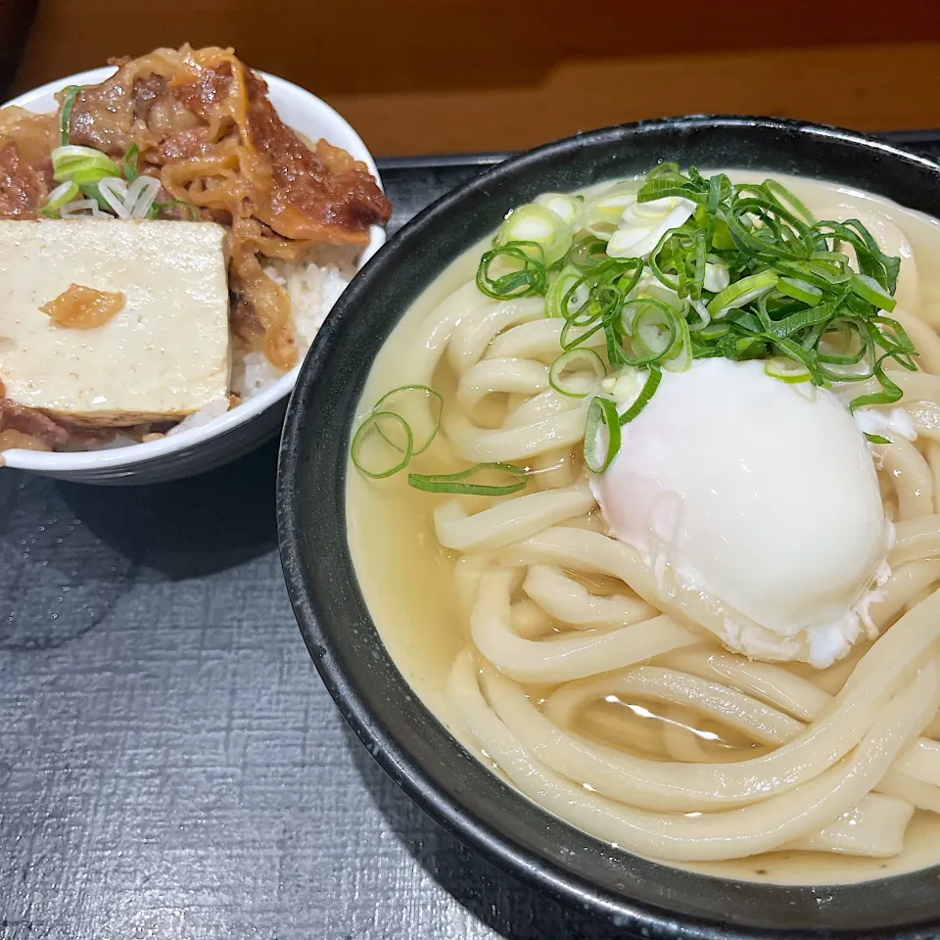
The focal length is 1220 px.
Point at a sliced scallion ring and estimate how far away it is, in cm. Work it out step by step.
Position in the image: (470, 487)
Opposite edges: (408, 483), (528, 479)
Apparent size = sqrt((528 - 408)**2 + (483 - 479)**2) = 120 px
Real size ~ 2.5 cm
Depth = focal length * real size / apparent size = 1220 * 2.5 / 120 = 25.4 cm
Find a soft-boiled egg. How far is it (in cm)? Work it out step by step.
Position in the image: (753, 505)
Opposite edges: (638, 373), (859, 634)
Apparent size = sqrt((859 - 638)**2 + (634 - 373)**2) = 342 px
Real size ~ 6.6 cm
Depth = focal length * real size / apparent size = 1220 * 6.6 / 342 = 23.5 cm
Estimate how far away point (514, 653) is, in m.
0.237
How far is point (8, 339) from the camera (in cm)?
27.7
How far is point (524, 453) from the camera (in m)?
0.255
